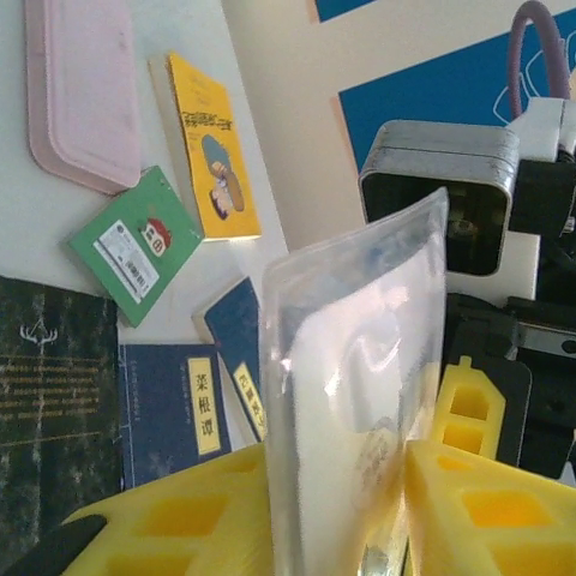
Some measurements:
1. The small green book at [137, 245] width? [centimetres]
Just about 8.9 centimetres.
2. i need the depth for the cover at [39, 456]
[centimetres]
30.0 centimetres from the camera.
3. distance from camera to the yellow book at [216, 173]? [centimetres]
Around 57.6 centimetres.
